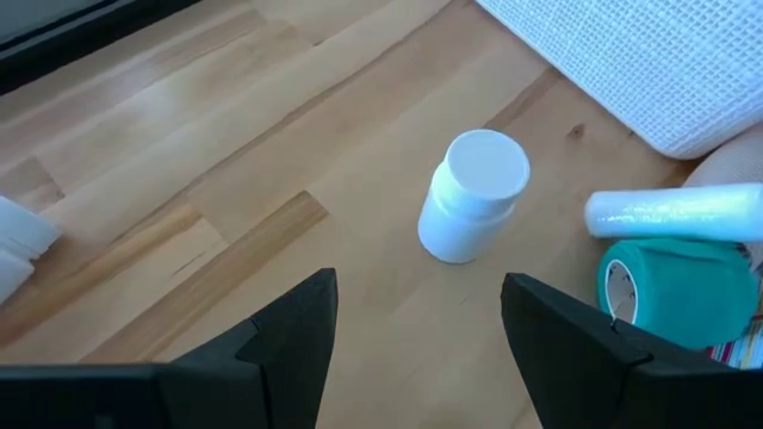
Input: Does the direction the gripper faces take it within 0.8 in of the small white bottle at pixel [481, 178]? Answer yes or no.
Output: no
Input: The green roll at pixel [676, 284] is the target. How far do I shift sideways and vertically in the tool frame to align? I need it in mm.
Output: 120 mm right, then 30 mm down
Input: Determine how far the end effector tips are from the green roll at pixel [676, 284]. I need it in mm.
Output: 135 mm
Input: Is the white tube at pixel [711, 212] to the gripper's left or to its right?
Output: right
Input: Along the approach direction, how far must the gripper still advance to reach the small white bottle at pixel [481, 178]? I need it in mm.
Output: 56 mm
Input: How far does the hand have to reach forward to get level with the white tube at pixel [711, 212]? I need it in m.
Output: 0.070 m
